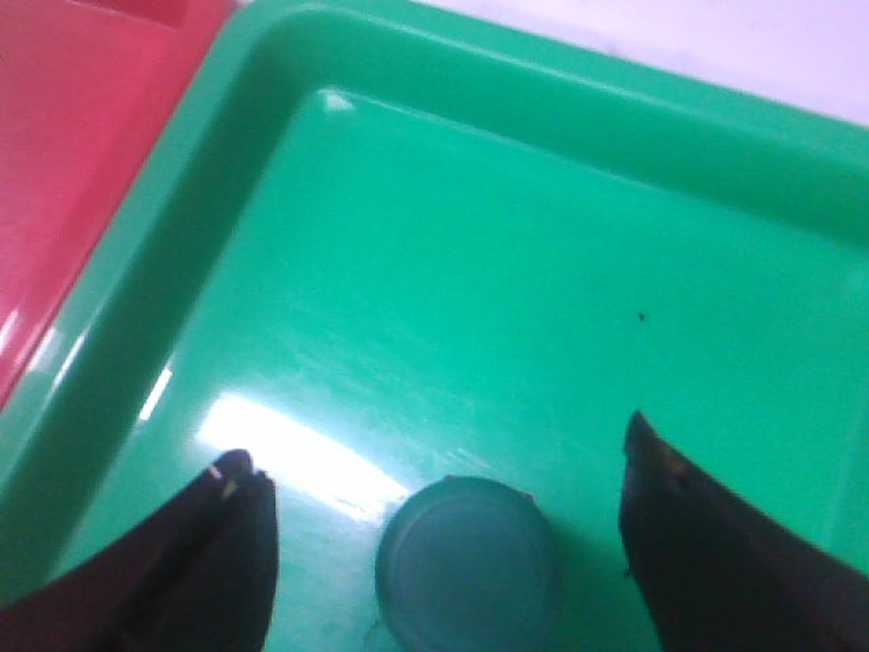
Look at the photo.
distance from fingertips to the red tray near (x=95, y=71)	24.0 centimeters
